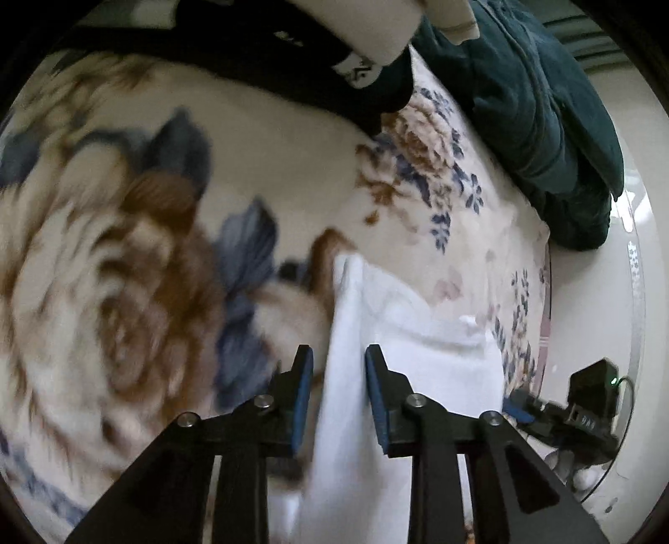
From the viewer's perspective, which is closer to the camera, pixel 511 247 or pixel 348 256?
pixel 348 256

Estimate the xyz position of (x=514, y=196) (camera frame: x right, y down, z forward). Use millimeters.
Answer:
(299, -145, 344)

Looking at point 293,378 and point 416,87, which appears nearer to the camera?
point 293,378

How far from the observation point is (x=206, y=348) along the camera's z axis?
0.109m

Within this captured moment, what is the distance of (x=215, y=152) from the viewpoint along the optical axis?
113 mm

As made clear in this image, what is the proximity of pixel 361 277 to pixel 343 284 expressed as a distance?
0.014 meters

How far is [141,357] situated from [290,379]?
7.2 cm

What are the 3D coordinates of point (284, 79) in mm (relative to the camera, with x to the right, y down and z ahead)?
(-33, -126, 121)

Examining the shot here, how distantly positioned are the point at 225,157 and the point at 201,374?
112 millimetres

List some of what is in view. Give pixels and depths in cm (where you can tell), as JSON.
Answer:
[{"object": "dark teal garment", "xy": [544, 109]}, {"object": "floral fleece blanket", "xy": [272, 167], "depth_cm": 13.2}, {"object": "small white garment", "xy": [422, 347], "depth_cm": 17.4}]

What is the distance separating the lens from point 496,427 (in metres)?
0.063

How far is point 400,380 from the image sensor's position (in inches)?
3.92

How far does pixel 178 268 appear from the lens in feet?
0.342

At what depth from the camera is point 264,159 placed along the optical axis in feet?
0.426

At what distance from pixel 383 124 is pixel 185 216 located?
167 mm

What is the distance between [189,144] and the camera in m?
0.105

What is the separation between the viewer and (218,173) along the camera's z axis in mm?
115

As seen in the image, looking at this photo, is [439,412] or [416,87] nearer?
[439,412]
